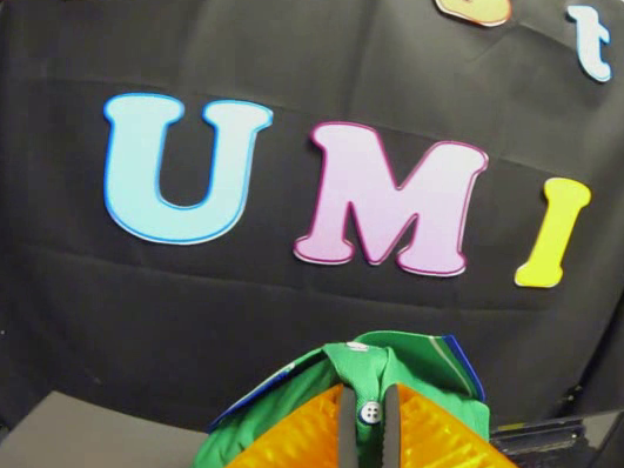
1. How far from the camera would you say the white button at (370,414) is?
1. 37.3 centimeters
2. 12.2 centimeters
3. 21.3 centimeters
2.
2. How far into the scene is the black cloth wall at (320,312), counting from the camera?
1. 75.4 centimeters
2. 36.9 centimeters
1.
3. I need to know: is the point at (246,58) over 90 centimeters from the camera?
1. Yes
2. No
2.
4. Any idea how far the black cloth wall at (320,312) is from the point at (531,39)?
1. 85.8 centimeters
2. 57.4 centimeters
1.
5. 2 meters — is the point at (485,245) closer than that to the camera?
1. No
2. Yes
2.
